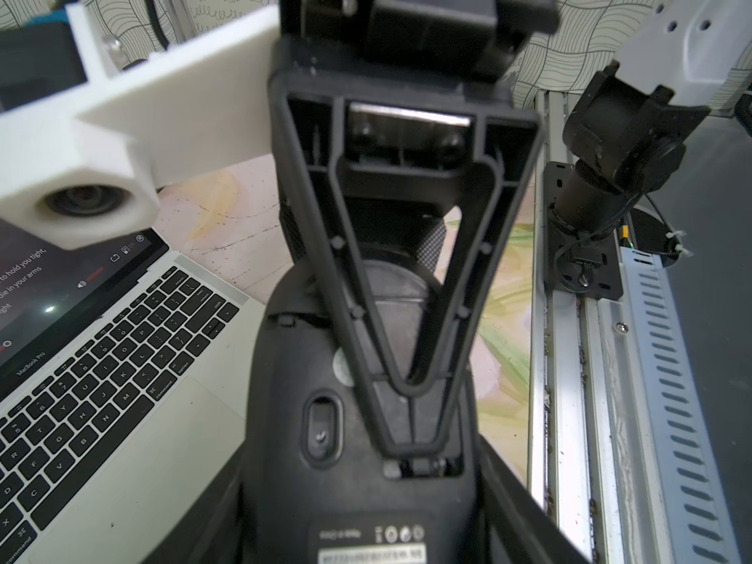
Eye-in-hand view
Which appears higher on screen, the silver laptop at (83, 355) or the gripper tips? In the photo, the silver laptop at (83, 355) appears higher than the gripper tips.
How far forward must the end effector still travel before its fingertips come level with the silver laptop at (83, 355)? 0.165 meters in the pointing direction.
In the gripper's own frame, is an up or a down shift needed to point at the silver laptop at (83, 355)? Shift down.
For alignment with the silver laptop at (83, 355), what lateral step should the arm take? My estimate is 0.254 meters to the left.
